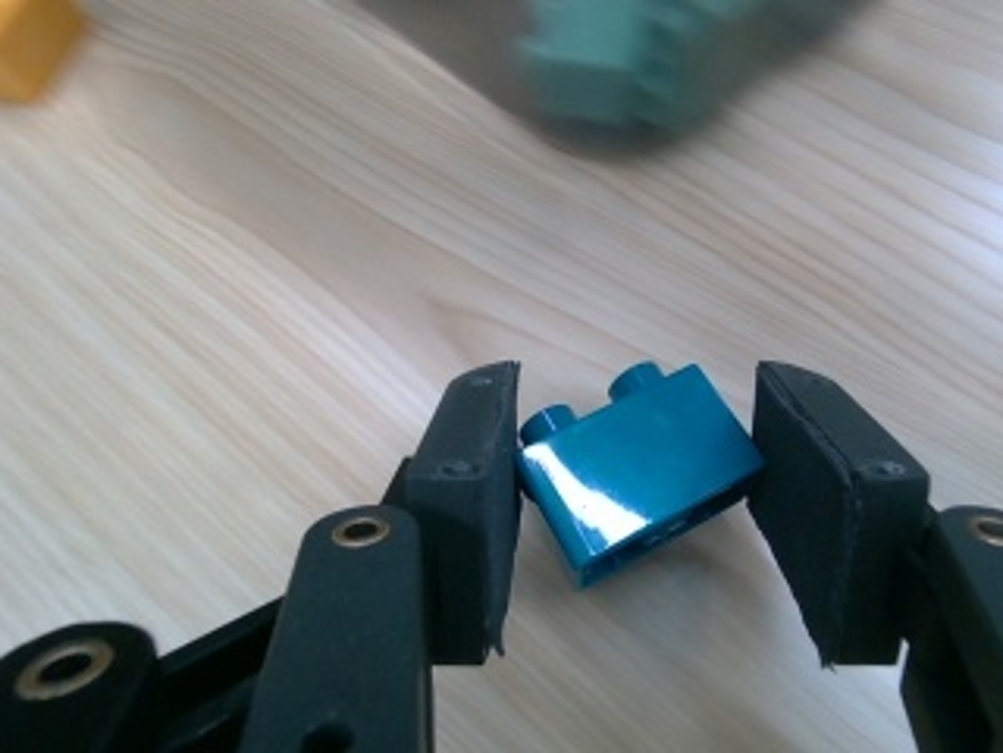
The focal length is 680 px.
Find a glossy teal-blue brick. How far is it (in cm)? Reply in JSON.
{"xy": [634, 472], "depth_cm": 9.0}
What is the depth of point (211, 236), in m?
0.15
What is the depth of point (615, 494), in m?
0.09
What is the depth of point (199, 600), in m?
0.12
